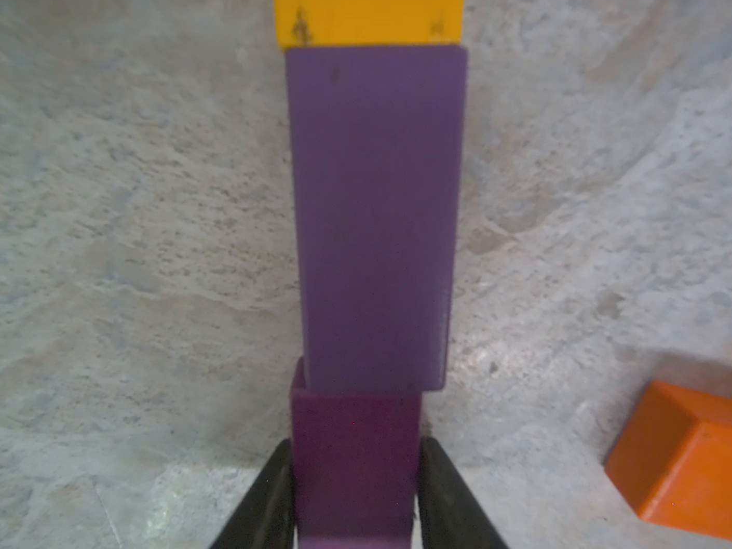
| lateral move to align with the dark purple block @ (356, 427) | 0.001 metres left. |
| tool-frame up/down offset to the dark purple block | 0.022 metres up. |
